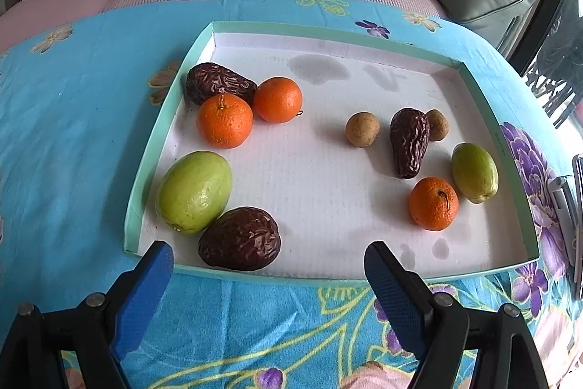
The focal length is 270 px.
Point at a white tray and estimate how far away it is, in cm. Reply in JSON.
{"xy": [335, 198], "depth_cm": 17.4}
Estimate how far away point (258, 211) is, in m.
0.142
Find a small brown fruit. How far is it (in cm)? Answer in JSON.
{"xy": [361, 126], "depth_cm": 18.2}
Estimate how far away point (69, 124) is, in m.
0.206
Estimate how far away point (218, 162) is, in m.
0.150
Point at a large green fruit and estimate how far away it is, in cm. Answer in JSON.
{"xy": [196, 187], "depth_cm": 13.8}
